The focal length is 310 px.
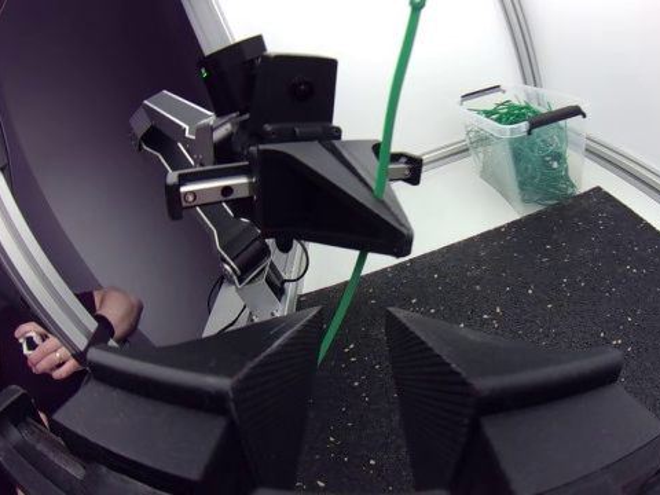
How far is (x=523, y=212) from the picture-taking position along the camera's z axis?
45.6 cm

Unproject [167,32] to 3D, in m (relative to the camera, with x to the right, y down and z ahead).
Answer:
(-1.485, -1.833, 1.977)

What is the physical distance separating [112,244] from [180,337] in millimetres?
622

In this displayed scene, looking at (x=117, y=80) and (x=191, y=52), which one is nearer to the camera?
(x=117, y=80)

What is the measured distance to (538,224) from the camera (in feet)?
1.366

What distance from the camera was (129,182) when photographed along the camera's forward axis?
1.502 metres

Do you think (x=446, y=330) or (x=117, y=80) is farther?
(x=117, y=80)

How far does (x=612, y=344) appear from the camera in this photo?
218mm

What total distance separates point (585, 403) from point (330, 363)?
0.391 metres

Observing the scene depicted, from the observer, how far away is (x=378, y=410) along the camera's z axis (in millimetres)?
310

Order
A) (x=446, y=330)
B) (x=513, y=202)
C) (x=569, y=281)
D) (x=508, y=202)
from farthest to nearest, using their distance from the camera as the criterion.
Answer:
(x=508, y=202)
(x=513, y=202)
(x=569, y=281)
(x=446, y=330)

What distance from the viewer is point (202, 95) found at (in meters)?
2.479

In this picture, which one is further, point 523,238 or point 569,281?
point 523,238

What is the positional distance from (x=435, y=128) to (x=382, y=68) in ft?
0.692

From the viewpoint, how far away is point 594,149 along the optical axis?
0.464 m

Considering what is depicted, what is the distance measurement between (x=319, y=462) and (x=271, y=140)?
12.44 inches

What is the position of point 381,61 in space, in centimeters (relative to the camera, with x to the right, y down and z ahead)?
(11.9, -45.7, 66.2)

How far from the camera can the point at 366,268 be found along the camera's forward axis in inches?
21.14

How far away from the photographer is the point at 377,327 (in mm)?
412

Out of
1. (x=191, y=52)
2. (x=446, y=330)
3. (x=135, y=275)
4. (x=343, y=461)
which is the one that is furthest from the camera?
(x=191, y=52)

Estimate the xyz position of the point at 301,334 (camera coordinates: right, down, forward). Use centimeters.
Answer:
(-0.8, 2.4, 8.4)

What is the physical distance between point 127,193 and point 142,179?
0.177 meters

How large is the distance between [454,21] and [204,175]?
0.769 m
